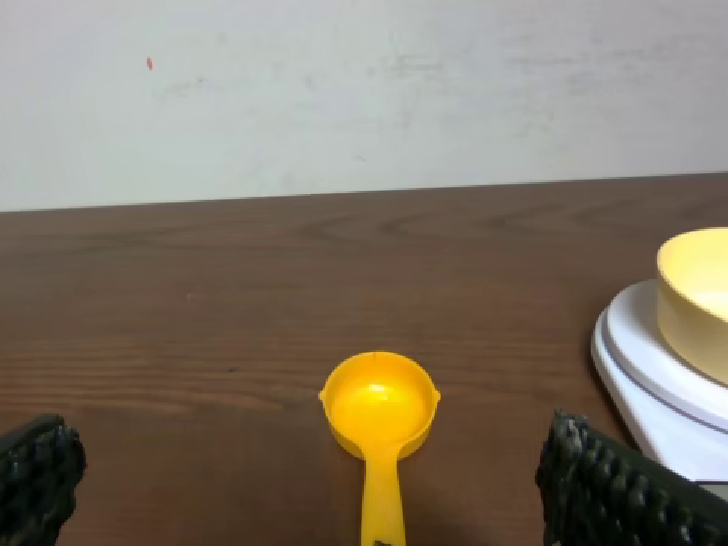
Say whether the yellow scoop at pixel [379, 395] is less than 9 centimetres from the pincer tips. No
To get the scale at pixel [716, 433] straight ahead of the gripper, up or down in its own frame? Down
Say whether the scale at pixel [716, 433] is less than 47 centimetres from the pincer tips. Yes
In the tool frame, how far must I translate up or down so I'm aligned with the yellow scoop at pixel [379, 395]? Down: 13.3 centimetres
